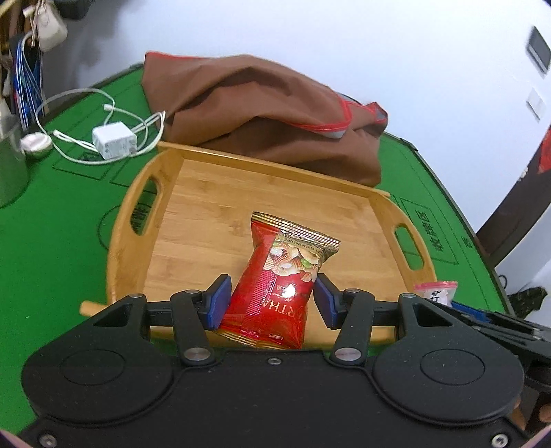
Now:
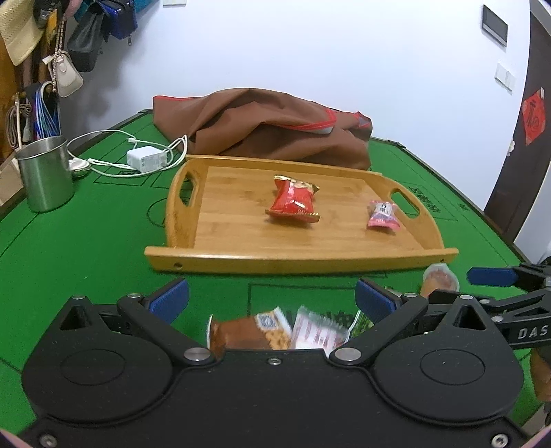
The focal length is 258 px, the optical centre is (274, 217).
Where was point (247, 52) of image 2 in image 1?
[262, 15]
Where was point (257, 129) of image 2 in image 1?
[250, 122]
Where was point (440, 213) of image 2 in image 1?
[442, 252]
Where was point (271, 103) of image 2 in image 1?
[275, 87]
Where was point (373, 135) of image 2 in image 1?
[386, 130]
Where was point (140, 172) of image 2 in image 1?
[103, 159]
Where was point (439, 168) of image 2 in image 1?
[447, 177]
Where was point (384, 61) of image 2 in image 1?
[415, 54]
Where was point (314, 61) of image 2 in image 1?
[338, 37]
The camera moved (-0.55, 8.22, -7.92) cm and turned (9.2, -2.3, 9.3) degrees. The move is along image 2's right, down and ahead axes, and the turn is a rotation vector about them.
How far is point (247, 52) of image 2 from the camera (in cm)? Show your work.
In image 1: (262, 15)
Lens distortion: too large to triangulate
Depth by eye: about 74.8 cm
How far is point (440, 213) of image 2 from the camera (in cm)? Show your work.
In image 1: (442, 252)
Lens distortion: too large to triangulate
Depth by eye: about 45.8 cm
